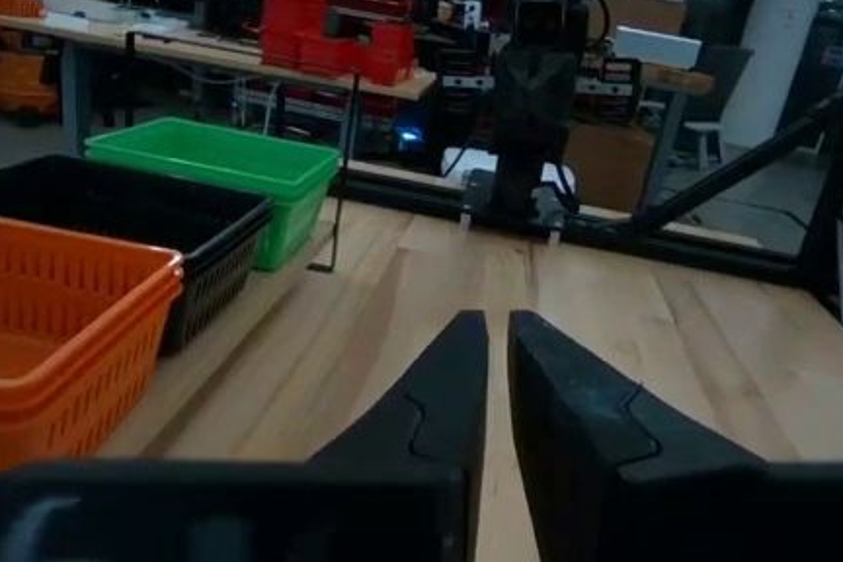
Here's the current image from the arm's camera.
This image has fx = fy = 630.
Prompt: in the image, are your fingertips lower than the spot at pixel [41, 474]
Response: No.

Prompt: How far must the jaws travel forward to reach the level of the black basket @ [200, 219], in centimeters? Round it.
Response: 30 centimeters in the pointing direction.

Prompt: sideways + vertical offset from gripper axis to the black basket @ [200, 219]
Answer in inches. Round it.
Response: It's 7 inches to the left and 3 inches down.

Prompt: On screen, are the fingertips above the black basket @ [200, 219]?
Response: No.

